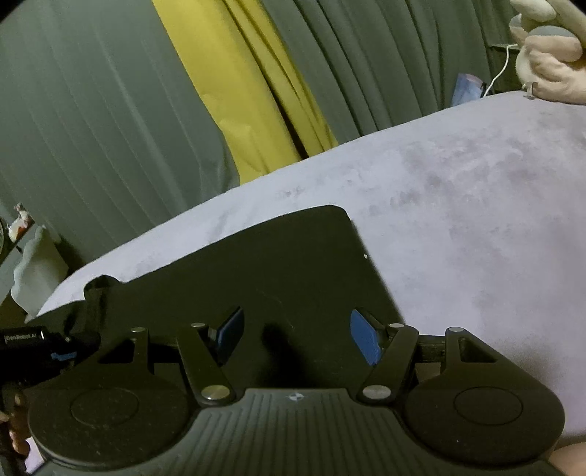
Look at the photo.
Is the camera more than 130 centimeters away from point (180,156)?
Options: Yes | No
No
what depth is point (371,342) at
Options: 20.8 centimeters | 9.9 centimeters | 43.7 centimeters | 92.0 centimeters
9.9 centimeters
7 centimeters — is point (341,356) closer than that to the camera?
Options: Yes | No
No
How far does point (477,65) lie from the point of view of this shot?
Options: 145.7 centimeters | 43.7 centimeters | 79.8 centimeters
79.8 centimeters
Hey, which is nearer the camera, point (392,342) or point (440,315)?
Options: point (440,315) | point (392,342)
point (392,342)
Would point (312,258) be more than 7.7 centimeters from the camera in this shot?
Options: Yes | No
Yes
